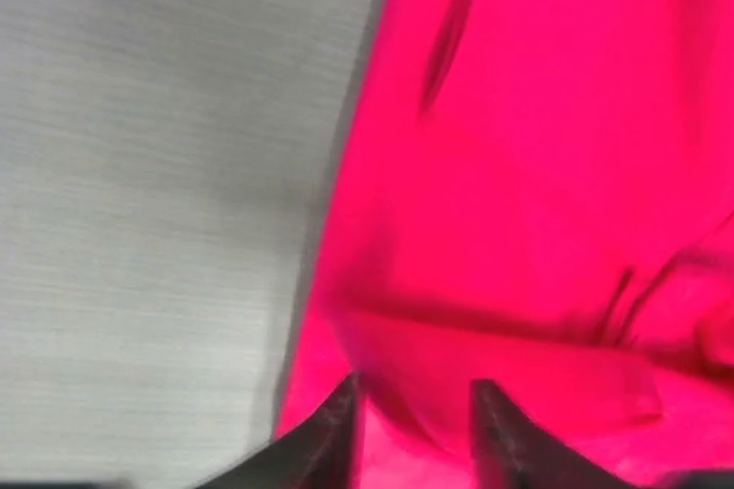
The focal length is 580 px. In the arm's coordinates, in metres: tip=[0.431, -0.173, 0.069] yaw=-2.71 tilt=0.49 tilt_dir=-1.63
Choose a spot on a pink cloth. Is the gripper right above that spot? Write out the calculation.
Pink cloth: pixel (619, 196)
Where the gripper would land: (390, 318)
Offset right in the image ≈ 0.079 m
Offset up in the image ≈ 0.034 m
Image right, in the arm's axes = (cos(yaw), sin(yaw)) = (cos(-2.71), sin(-2.71)) = (-0.908, -0.418)
Image up, in the arm's axes = (-sin(yaw), cos(yaw)) = (0.418, -0.908)
Move = offset right × image right + offset up × image up = 0.079 × (-0.908, -0.418) + 0.034 × (0.418, -0.908) = (-0.058, -0.064) m
New position = tip + move = (0.431, -0.173) + (-0.058, -0.064) = (0.373, -0.237) m
Length of the move = √((-0.058)² + (-0.064)²) = 0.086 m
Lined up (within 0.02 m)? 0.086 ≥ 0.02, so no
